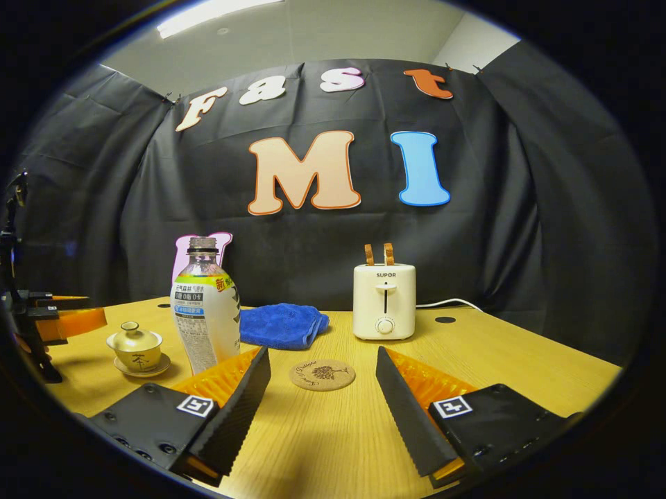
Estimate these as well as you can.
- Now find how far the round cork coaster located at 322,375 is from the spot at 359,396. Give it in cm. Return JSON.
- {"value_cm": 8.2}
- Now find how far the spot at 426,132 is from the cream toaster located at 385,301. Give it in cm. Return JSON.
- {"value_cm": 80.5}
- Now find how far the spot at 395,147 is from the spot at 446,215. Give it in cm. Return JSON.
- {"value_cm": 35.9}
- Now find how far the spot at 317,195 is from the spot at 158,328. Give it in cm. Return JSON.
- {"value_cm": 72.5}
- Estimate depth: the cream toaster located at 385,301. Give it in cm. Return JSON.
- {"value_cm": 46.5}
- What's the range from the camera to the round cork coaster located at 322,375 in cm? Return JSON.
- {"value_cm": 31.1}
